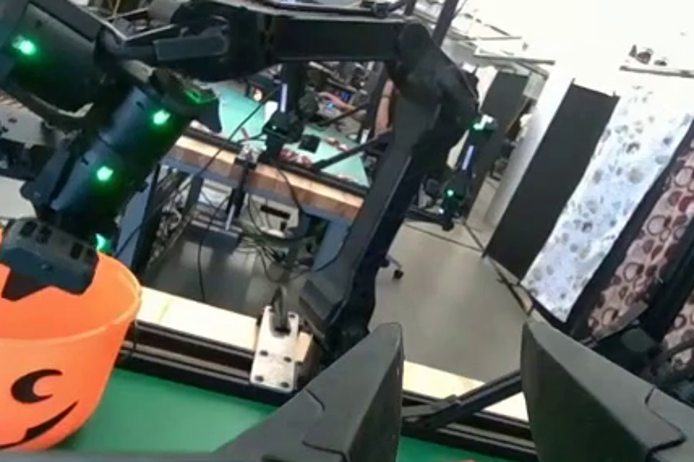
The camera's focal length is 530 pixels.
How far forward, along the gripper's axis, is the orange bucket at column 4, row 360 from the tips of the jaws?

0.213 m

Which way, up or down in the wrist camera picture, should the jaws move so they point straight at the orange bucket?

down

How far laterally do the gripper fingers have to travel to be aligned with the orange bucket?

0.296 m left

